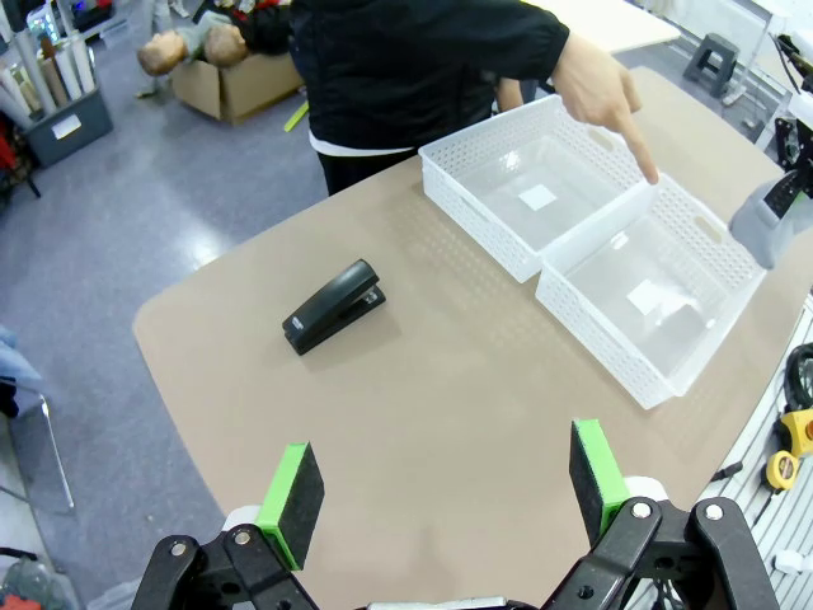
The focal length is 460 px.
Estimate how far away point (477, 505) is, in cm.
41.9
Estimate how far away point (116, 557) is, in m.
1.072
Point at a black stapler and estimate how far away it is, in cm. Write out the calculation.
Pixel: (351, 295)
Endpoints: (286, 337), (377, 277)
Size in pixels = √((377 − 286)² + (337 − 277)²) = 109 px
Physical size ≈ 11.5 cm
Depth = focal length × physical size ÷ size in pixels = 460 × 11.5 ÷ 109 = 48.5 cm
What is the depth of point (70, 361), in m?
1.406
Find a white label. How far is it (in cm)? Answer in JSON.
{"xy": [537, 197], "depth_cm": 63.6}
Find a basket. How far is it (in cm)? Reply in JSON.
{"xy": [651, 282], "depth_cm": 56.7}
